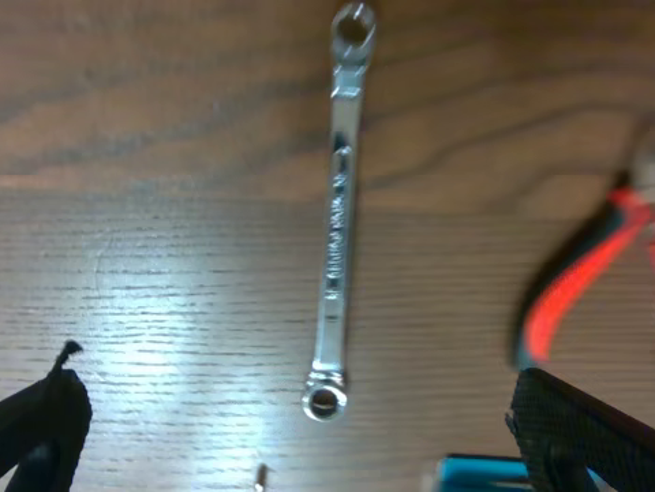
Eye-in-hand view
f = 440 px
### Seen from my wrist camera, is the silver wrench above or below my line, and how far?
Up 7.6 centimeters.

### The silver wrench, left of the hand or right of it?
Right.

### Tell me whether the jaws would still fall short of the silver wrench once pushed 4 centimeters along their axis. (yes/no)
Yes.

